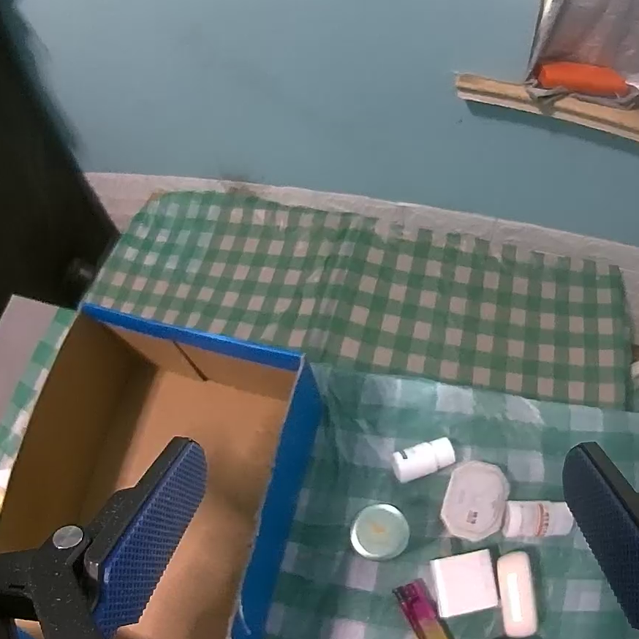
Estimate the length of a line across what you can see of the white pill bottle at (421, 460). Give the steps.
Physical size ≈ 5.3 cm
Endpoints: (393, 470), (453, 449)
Apparent size = √((453 − 393)² + (470 − 449)²) = 64 px
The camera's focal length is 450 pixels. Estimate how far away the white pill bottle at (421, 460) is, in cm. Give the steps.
Distance from the camera = focal length × physical size / apparent size = 450 × 5.3 / 64 = 37.3 cm
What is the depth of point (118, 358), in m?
0.40
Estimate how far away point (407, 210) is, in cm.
91.7
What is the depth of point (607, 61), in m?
0.59
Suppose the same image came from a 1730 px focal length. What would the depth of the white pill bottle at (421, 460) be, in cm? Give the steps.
Distance from the camera = focal length × physical size / apparent size = 1730 × 5.3 / 64 = 143.3 cm
